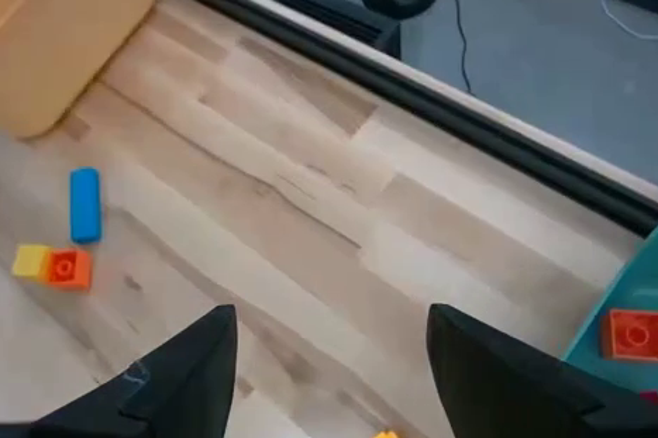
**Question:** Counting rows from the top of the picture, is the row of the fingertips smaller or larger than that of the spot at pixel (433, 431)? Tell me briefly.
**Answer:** The row number is smaller for the fingertips.

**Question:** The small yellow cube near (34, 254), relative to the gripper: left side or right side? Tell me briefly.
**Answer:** That's left.

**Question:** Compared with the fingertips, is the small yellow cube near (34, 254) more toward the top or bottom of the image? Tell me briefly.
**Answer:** The small yellow cube near (34, 254) is nearer the top of the image than the fingertips.

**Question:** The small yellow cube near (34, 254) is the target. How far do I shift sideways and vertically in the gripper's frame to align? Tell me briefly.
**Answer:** The gripper should go 256 millimetres left and 95 millimetres down.

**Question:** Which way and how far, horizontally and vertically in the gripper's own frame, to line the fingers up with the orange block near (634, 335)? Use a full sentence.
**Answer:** It's 215 millimetres right and 106 millimetres down in the gripper's frame.

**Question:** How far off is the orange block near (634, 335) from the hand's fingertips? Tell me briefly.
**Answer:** I estimate 295 millimetres.

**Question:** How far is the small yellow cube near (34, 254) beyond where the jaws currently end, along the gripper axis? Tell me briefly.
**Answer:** About 296 millimetres along the axis.

